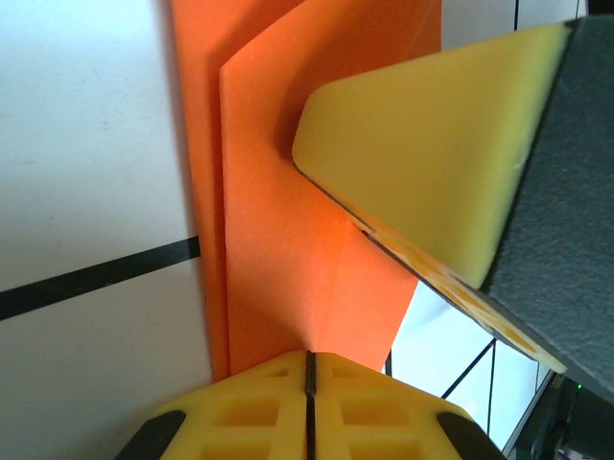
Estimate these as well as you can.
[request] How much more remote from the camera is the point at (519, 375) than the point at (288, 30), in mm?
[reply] Around 185 millimetres.
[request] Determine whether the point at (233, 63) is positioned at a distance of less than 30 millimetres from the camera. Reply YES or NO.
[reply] NO.
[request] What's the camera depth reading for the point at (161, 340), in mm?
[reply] Around 69 millimetres.
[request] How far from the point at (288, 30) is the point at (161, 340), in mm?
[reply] Around 61 millimetres.
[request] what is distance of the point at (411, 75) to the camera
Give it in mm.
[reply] Around 56 millimetres.
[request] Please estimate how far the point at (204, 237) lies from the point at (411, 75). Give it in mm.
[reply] Around 44 millimetres.
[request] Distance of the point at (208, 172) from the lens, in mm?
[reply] Around 67 millimetres.
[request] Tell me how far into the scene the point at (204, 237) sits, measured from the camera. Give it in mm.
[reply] Around 70 millimetres.
